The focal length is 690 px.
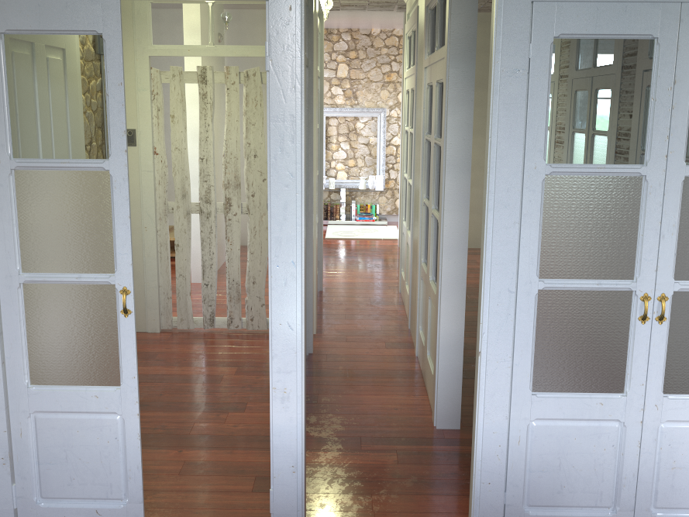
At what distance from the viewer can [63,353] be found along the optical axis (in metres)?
2.66

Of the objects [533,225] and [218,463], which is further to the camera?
[218,463]

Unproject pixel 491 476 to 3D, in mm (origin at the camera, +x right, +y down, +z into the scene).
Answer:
(577, 852, 2729)

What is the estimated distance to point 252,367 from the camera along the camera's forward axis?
4.88 m

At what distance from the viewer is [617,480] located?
2.76 meters

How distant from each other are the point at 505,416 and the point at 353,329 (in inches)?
122

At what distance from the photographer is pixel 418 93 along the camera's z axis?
519cm

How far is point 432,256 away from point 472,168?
476cm

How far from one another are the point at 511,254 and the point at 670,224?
23.1 inches

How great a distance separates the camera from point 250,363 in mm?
4954

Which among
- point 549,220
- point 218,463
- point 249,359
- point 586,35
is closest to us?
point 586,35

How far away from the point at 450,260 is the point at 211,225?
7.73ft

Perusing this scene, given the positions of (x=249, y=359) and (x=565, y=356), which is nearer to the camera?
(x=565, y=356)

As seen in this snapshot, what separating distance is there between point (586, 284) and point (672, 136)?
2.01 feet

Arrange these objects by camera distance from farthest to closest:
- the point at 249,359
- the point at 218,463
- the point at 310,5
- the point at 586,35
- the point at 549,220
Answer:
the point at 249,359 > the point at 310,5 > the point at 218,463 > the point at 549,220 > the point at 586,35

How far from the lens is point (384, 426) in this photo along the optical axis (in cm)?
401

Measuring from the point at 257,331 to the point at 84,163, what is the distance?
10.8ft

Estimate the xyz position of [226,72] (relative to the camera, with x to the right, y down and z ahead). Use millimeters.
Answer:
(-899, -1420, 5179)

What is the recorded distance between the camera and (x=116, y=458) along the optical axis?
2.75 m

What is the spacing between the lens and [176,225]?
17.9 feet

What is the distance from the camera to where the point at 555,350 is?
2643mm

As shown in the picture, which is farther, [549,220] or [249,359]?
[249,359]

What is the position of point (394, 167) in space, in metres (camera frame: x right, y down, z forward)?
(0.80, -1.44, 10.84)
